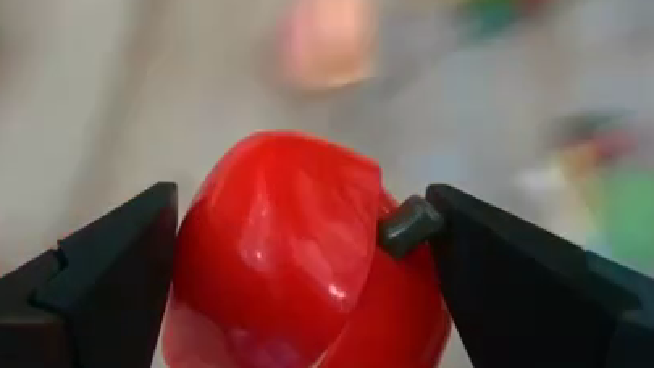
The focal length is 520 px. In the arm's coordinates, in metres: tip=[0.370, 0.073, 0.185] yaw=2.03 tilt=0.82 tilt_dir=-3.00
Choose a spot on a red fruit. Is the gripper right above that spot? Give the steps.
Red fruit: at (297, 271)
Where the gripper would land: (303, 205)
Offset right in the image ≈ -0.009 m
Offset up in the image ≈ -0.017 m
Image right, in the arm's axes = (cos(yaw), sin(yaw)) = (cos(2.03), sin(2.03)) = (-0.443, 0.896)
Image up, in the arm's axes = (-sin(yaw), cos(yaw)) = (-0.896, -0.443)
Move = offset right × image right + offset up × image up = -0.009 × (-0.443, 0.896) + (-0.017) × (-0.896, -0.443) = (0.019, -0.001) m
New position = tip + move = (0.370, 0.073) + (0.019, -0.001) = (0.389, 0.072) m
Distance to move = √(0.019² + (-0.001)²) = 0.019 m
Lined up (within 0.02 m)? 0.019 < 0.02, so yes
